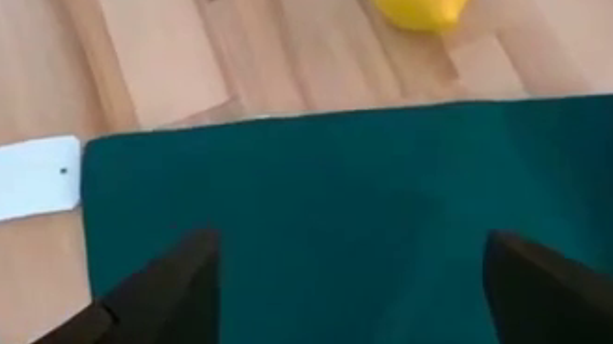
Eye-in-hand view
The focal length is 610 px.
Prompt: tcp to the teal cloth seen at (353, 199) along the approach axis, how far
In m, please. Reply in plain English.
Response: The fingertips would come level with the teal cloth seen at (353, 199) after a forward move of 0.128 meters.

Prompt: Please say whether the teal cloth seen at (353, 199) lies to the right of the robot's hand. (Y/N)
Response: Y

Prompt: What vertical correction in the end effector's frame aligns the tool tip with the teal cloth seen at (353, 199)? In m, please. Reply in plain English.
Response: The up/down move of the end effector in its own frame that lines it up with the teal cloth seen at (353, 199) is 0.048 meters down.

